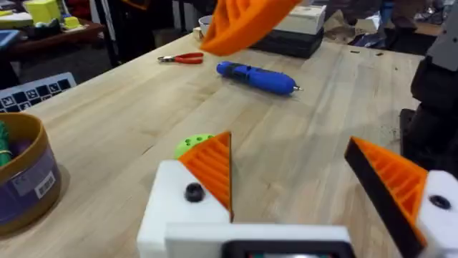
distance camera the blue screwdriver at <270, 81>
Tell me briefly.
581mm, roughly.
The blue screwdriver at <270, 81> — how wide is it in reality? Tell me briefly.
I'd put it at 44mm.
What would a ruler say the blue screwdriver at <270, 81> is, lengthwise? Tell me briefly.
I'd guess 217mm.
